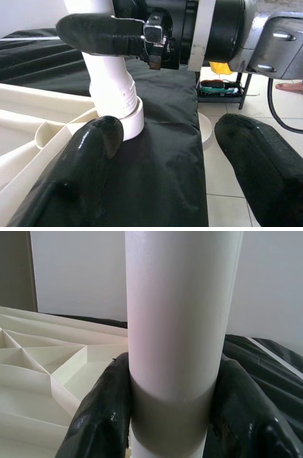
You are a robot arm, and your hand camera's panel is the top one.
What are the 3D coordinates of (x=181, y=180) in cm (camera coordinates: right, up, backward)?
(2.7, -6.4, -18.4)

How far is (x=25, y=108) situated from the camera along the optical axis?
25.5cm

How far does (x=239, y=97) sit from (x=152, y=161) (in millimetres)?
866

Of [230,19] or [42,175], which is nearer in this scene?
[42,175]

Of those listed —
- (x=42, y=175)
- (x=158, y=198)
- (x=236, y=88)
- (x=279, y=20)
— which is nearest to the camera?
(x=42, y=175)

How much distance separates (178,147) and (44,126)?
0.486 feet

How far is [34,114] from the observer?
24.4 cm

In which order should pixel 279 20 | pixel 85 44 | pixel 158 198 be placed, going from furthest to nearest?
pixel 158 198, pixel 85 44, pixel 279 20

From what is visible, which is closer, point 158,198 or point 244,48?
point 244,48

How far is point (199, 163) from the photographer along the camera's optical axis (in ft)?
0.657

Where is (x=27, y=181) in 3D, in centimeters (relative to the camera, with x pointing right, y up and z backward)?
(-10.9, -5.9, -16.6)

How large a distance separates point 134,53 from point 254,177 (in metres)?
0.096

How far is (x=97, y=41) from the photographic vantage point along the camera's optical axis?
0.390 feet

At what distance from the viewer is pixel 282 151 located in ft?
0.204

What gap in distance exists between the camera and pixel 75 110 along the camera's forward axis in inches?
9.49

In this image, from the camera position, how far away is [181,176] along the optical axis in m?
0.188

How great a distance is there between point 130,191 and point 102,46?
0.131 metres

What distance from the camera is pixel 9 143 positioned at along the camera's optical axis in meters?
0.213

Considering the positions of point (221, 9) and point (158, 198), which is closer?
point (221, 9)

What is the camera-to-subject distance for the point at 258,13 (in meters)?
0.099

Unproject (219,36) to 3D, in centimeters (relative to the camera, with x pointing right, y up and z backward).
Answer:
(4.0, 4.7, -11.5)

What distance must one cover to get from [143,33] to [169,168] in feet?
0.441

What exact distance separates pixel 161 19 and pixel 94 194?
0.096 meters
